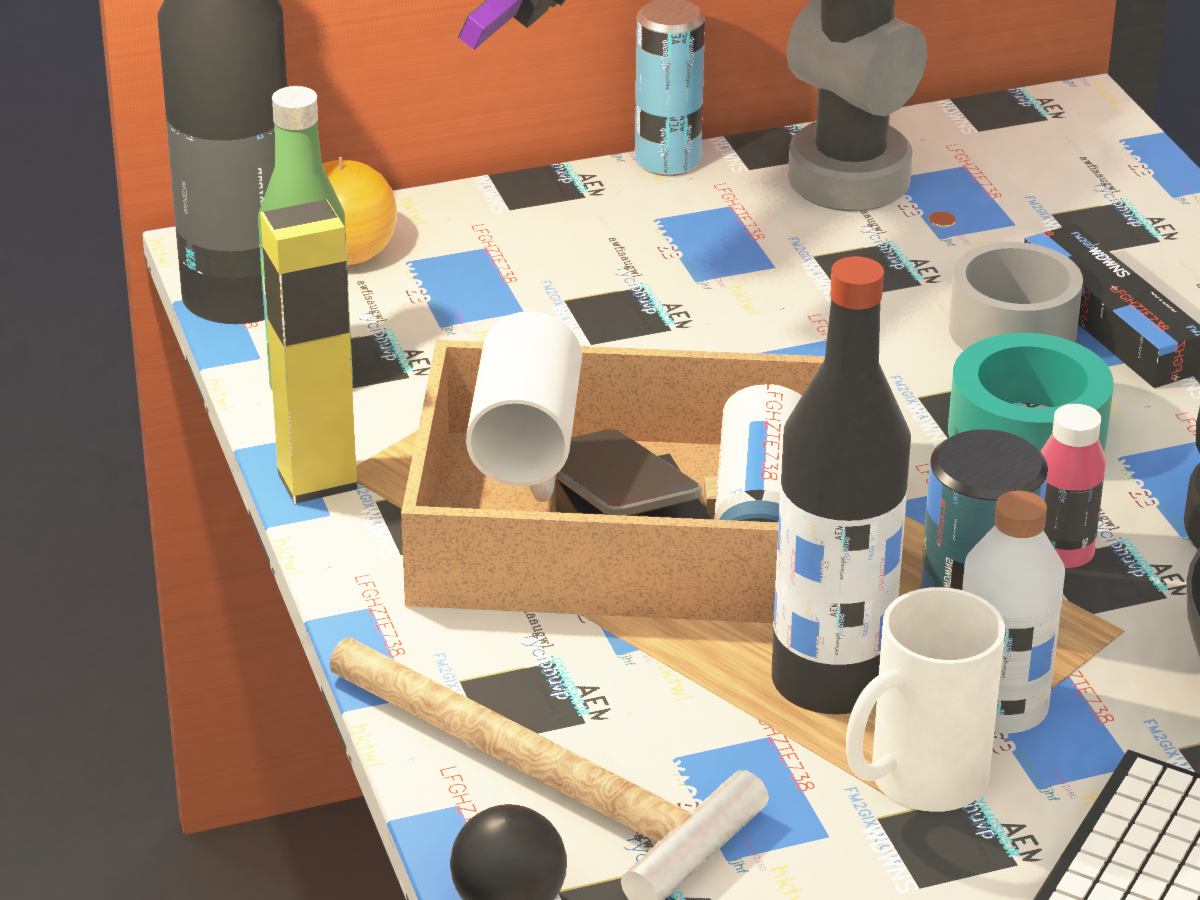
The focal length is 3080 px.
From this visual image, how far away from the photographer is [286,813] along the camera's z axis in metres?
2.779

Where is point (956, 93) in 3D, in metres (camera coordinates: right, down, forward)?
(0.298, -0.298, 2.573)

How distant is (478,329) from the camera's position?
7.421ft

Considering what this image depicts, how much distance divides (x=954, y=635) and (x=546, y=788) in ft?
0.859

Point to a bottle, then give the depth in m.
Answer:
[1023, 604], 1.836 m

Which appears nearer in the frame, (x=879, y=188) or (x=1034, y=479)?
(x=1034, y=479)

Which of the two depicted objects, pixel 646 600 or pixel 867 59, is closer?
pixel 646 600

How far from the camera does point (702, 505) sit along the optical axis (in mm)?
2032

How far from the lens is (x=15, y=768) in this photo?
111.26 inches

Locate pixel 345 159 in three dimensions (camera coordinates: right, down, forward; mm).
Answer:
(-200, -228, 2416)

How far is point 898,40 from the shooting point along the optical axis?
7.656ft

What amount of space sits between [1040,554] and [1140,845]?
181 mm

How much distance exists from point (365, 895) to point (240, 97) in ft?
2.734

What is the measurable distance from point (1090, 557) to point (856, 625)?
0.242 metres

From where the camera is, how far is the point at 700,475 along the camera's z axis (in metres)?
2.108

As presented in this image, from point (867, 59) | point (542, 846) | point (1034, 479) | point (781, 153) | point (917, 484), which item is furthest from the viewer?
point (781, 153)

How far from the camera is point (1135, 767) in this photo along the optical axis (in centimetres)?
184.6

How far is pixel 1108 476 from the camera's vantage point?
2.117m
